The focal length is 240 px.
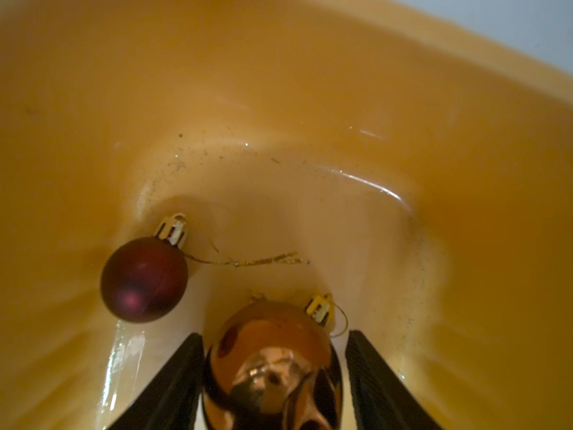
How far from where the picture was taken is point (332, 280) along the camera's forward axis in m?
0.114

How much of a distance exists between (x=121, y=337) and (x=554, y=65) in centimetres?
25.2

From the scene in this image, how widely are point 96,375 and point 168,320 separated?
0.033 m

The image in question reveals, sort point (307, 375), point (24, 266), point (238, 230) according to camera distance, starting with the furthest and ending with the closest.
point (238, 230)
point (307, 375)
point (24, 266)

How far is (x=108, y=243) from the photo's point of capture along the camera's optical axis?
0.086 metres

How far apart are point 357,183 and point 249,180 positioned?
5.0 centimetres

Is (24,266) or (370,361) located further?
(370,361)

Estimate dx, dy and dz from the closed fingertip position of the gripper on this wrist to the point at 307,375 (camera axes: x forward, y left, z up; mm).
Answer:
(-18, -12, 1)

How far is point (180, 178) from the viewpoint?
100 mm

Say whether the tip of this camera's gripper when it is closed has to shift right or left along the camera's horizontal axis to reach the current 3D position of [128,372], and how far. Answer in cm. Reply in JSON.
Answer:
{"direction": "left", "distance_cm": 6.1}

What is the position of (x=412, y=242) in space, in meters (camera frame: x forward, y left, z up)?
(0.121, -0.060, -0.012)

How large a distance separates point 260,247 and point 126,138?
0.211 ft

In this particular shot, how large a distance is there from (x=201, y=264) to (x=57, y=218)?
0.052 meters

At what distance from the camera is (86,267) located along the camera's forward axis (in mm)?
79

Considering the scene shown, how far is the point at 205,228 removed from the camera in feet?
0.339

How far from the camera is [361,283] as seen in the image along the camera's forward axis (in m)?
0.116

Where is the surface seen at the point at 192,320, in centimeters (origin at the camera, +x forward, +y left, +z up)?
(10.4, 4.1, -4.3)

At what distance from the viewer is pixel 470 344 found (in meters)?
0.104

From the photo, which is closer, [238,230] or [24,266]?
[24,266]

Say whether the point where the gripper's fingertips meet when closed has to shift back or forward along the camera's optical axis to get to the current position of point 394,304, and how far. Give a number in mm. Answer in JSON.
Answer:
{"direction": "forward", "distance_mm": 23}

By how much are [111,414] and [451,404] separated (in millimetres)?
141

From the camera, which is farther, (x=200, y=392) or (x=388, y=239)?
(x=388, y=239)

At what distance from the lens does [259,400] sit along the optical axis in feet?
0.245

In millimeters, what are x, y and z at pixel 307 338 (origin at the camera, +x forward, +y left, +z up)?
(83, -7, -39)

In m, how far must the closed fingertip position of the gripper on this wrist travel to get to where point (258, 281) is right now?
0.025

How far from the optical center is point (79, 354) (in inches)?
3.35

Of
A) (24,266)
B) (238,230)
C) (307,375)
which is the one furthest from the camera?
(238,230)
